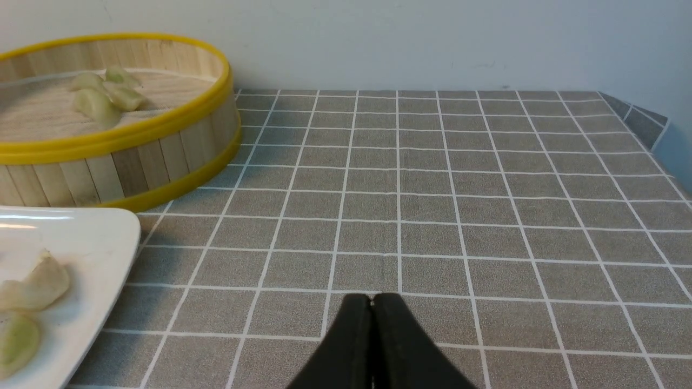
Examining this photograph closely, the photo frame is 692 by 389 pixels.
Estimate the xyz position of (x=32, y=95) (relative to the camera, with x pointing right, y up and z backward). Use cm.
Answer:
(-28.5, 9.4, -44.7)

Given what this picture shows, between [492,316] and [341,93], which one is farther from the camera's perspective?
[341,93]

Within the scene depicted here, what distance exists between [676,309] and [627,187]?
131 millimetres

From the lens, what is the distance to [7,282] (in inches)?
11.24

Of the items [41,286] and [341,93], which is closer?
[41,286]

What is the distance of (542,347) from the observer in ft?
0.91

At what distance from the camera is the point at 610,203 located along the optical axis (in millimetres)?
383

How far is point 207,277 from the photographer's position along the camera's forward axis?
324 mm

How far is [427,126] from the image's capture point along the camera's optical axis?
1.576 feet

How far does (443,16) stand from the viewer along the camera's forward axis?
0.50 meters

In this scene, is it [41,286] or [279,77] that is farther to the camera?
[279,77]

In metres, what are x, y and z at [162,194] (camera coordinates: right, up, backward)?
(-0.142, 0.004, -0.380)

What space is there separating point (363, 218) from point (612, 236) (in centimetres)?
17.9

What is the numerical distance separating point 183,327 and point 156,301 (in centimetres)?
2.9

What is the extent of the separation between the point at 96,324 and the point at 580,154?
1.314 feet

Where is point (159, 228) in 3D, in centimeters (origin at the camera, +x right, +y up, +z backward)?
(-13.8, -2.2, -36.3)

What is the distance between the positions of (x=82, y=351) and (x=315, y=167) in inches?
8.94

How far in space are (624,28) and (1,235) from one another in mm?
588

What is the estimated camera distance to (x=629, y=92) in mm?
549

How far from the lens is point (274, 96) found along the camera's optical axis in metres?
0.53

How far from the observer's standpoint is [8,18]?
0.50 m
